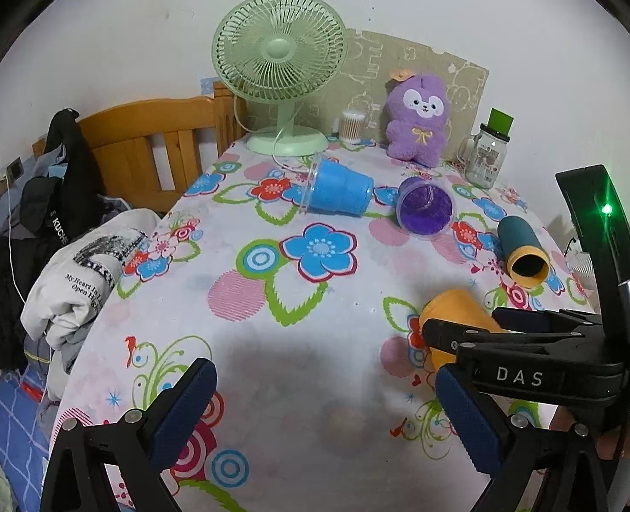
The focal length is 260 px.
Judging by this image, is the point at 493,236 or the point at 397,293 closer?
the point at 397,293

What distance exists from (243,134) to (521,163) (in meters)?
0.759

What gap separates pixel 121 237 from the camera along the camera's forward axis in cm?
43.0

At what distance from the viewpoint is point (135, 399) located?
150mm

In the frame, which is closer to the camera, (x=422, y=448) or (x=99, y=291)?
(x=422, y=448)

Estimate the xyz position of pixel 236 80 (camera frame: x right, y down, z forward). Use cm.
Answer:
(-13.1, -29.5, 35.4)

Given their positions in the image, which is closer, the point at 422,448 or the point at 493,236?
the point at 422,448

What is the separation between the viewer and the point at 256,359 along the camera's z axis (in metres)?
0.191

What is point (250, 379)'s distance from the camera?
0.179 m

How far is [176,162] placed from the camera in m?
0.637

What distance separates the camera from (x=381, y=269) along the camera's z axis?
10.83 inches

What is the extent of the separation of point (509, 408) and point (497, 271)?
0.617ft

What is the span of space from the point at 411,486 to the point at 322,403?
9.4cm

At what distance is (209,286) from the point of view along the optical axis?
24.1 cm

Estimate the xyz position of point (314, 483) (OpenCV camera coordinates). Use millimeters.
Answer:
(-2, 147, 125)

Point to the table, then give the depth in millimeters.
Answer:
[253,415], 159 millimeters

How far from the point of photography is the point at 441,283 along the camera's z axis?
26.6 centimetres

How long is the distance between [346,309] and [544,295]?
300 millimetres
